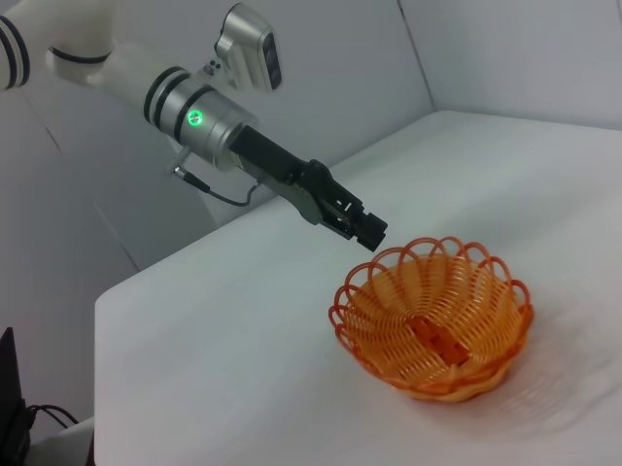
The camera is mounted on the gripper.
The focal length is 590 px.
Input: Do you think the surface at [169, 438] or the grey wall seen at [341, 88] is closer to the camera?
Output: The surface at [169, 438]
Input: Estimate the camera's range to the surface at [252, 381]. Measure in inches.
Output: 21.6 in
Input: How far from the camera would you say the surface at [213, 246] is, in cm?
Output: 90.7 cm
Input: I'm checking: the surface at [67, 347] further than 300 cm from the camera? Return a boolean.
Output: False
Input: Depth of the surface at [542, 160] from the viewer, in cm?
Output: 68.1 cm
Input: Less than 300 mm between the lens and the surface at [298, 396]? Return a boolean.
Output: False
